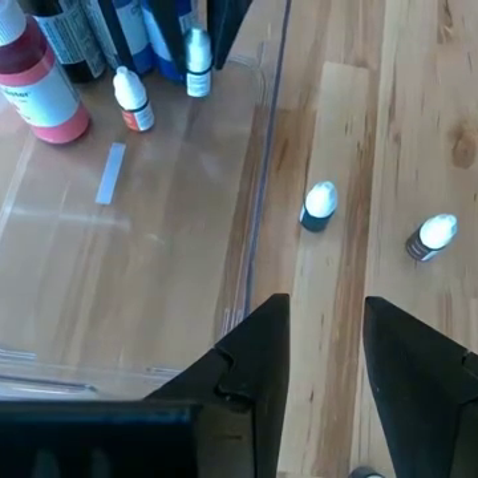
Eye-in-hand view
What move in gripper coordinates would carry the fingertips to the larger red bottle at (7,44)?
It's 15.1 cm to the left, 7.6 cm up and 13.1 cm forward in the gripper's frame.

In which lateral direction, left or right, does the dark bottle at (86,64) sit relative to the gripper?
Pretty sure it's left.

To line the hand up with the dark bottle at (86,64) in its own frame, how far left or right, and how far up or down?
Aligning the claw with the dark bottle at (86,64) in the tool frame takes 15.1 cm to the left and 7.0 cm up.

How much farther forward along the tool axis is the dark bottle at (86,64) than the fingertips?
21.4 cm from the fingertips.

